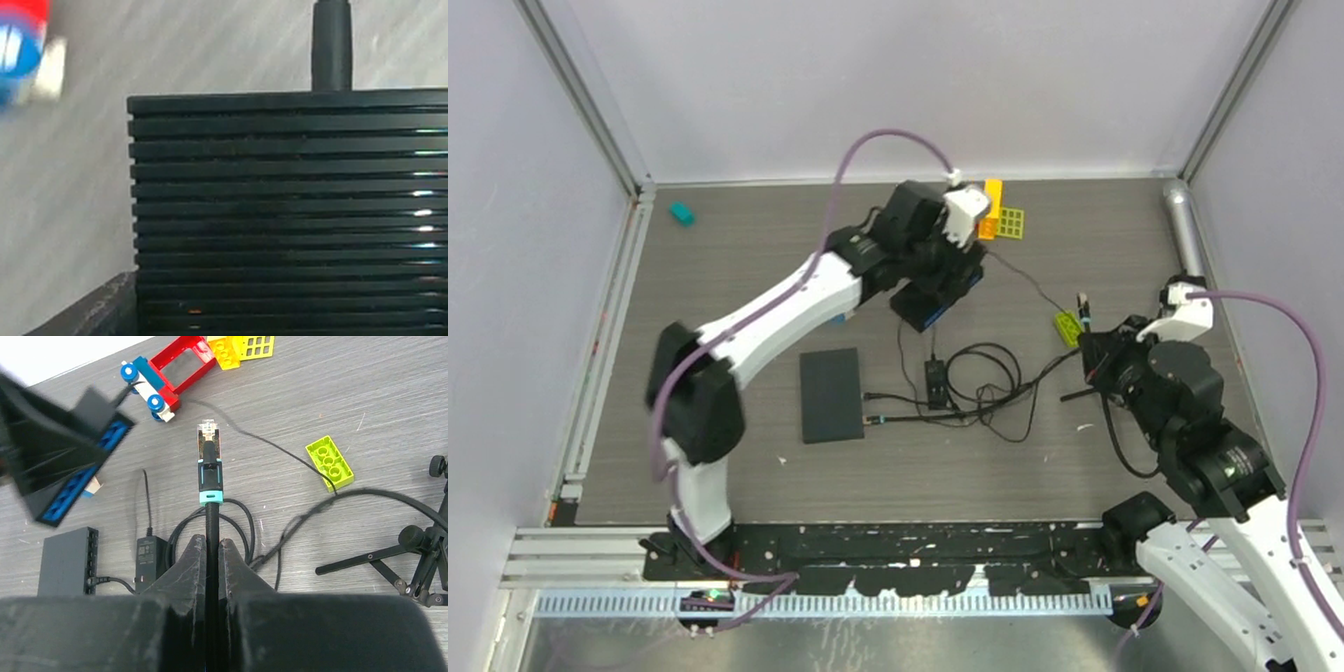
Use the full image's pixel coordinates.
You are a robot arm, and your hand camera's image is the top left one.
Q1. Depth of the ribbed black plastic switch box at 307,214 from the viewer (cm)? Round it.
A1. 13cm

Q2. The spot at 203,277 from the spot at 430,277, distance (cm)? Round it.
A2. 4cm

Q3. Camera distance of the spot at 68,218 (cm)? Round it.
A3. 33cm

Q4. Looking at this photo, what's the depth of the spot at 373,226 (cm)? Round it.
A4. 13cm

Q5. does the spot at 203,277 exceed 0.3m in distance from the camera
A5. nope

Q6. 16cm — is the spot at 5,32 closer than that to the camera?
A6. nope

